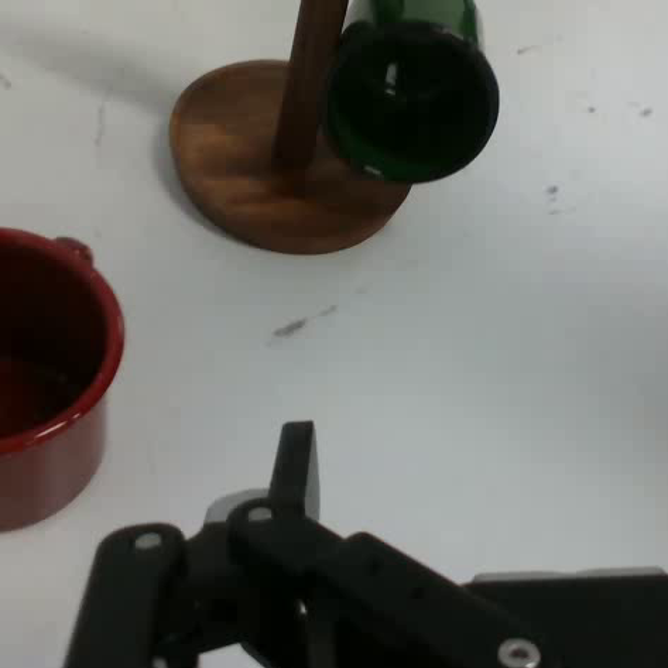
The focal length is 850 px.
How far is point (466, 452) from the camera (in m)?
0.44
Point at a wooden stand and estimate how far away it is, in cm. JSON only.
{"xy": [259, 170], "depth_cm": 49.4}
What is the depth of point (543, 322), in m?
0.51
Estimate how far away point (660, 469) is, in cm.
47.2
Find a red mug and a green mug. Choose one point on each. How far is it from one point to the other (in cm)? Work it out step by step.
Red mug: pixel (14, 314), depth ≈ 37.9 cm
Green mug: pixel (413, 91), depth ≈ 50.2 cm
Offset across the image ≈ 22.7 cm
Depth offset = 50.2 − 37.9 = 12.3 cm
Distance = √(offset across the image² + depth offset²) = √(22.7² + 12.3²) = 25.8 cm
